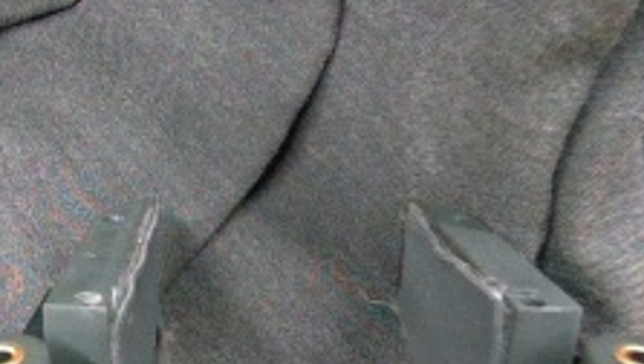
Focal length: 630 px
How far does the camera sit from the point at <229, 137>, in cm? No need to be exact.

13 cm

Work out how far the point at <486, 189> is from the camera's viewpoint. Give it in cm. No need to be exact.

11 cm

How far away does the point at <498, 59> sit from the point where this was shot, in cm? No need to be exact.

11 cm

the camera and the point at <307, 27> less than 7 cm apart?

Nope

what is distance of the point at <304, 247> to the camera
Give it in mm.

124 mm

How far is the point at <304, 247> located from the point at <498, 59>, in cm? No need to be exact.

5 cm

